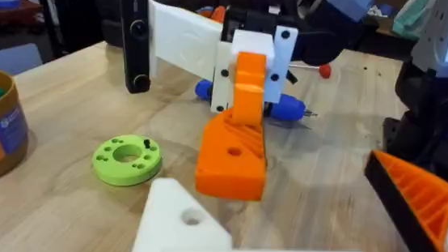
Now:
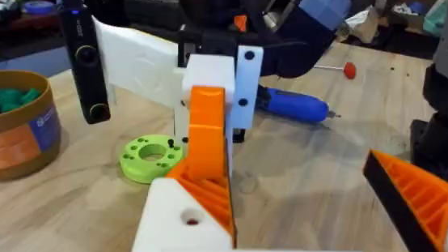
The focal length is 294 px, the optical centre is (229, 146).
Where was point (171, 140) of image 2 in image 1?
[147, 140]
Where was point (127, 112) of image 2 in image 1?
[100, 112]
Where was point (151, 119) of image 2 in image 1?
[126, 119]
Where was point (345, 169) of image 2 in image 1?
[322, 167]
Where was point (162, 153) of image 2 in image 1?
[138, 154]
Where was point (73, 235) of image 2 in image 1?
[42, 242]
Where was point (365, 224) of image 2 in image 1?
[343, 221]
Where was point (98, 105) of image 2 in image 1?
moved
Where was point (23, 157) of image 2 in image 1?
out of view
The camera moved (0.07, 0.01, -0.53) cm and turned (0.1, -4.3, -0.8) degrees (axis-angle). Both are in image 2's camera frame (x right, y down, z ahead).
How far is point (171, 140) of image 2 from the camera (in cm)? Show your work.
Match in image 1: (147, 140)
Lens distortion: small
Corrected for the turn = (147, 140) rotated by (-0.1, 4.3, 0.8) degrees = (170, 140)
Disparity in x = 170 - 171 = -1 px, too small to triangulate
Depth ≈ 42.7 cm
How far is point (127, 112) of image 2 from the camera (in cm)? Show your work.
Match in image 1: (100, 112)
Lens distortion: small
Corrected for the turn = (100, 112) rotated by (-0.1, 4.3, 0.8) degrees = (126, 112)
Disparity in x = 126 - 127 = -1 px, too small to triangulate
Depth ≈ 52.7 cm
